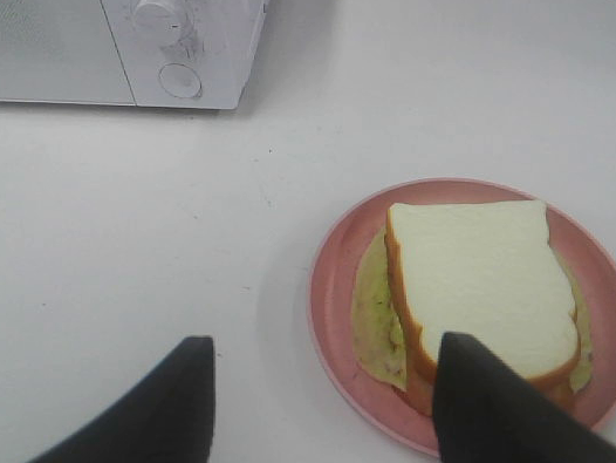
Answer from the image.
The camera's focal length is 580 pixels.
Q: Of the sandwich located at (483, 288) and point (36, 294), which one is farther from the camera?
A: point (36, 294)
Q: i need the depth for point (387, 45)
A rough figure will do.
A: around 0.60 meters
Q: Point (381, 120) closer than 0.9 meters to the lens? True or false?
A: true
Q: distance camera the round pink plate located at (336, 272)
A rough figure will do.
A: around 0.41 meters
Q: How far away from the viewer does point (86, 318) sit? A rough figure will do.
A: around 0.41 meters
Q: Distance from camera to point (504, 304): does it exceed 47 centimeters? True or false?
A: false
